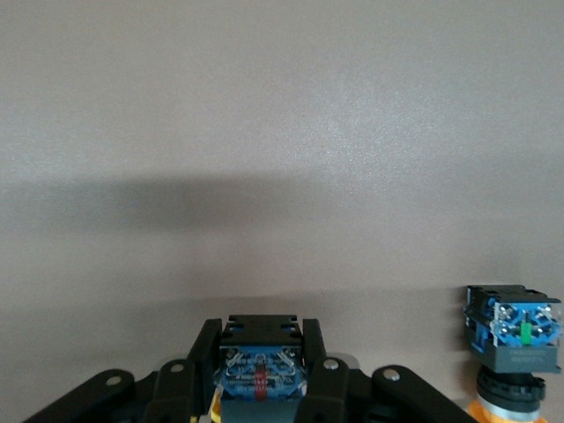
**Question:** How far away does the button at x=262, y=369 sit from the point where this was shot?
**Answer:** 0.140 meters from the camera.

